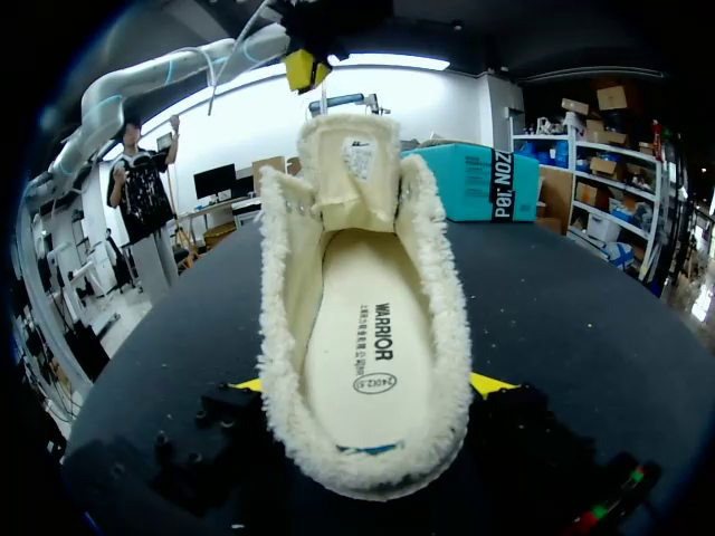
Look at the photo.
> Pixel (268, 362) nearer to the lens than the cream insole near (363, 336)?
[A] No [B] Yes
[B]
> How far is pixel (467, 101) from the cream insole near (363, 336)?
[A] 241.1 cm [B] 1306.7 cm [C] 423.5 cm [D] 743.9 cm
[C]
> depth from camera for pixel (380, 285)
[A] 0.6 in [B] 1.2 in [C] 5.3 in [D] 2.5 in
[C]
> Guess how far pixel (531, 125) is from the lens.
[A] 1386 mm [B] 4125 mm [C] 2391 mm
[C]
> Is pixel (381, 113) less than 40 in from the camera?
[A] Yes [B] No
[B]
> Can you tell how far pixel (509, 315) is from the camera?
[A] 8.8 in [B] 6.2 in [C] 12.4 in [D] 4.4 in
[B]
